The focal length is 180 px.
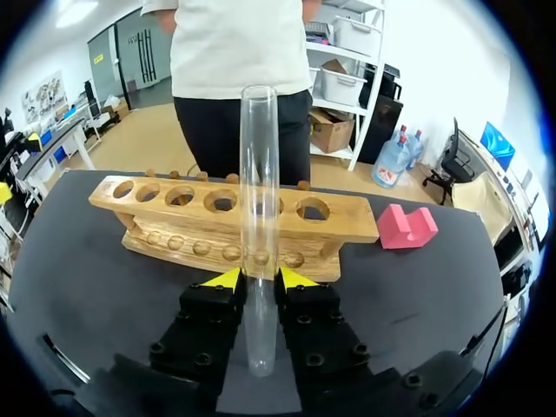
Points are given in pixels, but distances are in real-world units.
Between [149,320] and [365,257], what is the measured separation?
233 mm

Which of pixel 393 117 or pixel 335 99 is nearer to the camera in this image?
pixel 335 99

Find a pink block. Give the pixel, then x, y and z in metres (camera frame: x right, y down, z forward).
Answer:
(407,228), at (0.160, 0.029, 0.162)

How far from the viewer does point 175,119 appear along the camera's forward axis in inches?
83.93

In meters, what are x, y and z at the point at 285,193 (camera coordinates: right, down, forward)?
(0.012, -0.006, 0.119)

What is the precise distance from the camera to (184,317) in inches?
2.38

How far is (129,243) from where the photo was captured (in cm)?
16.0

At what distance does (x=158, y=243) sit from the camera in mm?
162

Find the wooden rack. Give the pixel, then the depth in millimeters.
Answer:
[235,221], 100 millimeters

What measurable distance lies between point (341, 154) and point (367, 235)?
4.842 feet

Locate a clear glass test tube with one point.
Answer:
(259, 200)

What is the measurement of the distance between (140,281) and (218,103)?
35.9 centimetres

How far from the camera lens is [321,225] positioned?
0.334 ft

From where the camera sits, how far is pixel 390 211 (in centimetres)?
17.9

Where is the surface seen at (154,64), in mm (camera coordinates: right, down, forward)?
(-2025, -2491, 2123)

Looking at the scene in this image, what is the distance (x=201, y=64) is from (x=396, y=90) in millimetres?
1657

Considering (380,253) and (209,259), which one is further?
(380,253)

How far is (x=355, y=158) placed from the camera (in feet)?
4.575

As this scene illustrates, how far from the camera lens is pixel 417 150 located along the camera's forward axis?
1334 millimetres

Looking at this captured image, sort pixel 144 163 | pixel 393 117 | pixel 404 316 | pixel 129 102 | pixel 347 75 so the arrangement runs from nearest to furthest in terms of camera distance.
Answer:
pixel 404 316 → pixel 347 75 → pixel 393 117 → pixel 144 163 → pixel 129 102
